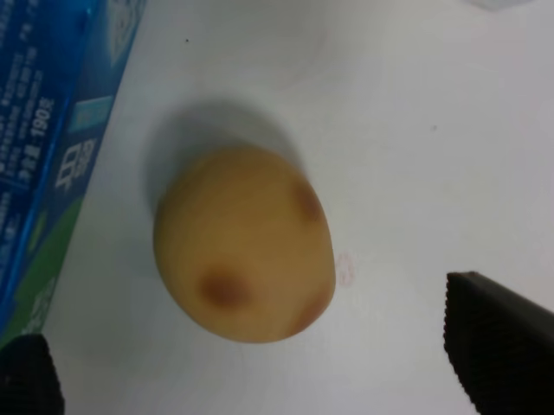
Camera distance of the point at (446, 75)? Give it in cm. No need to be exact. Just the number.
22
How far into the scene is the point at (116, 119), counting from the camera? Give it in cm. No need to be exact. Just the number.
22
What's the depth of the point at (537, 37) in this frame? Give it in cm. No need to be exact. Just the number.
22
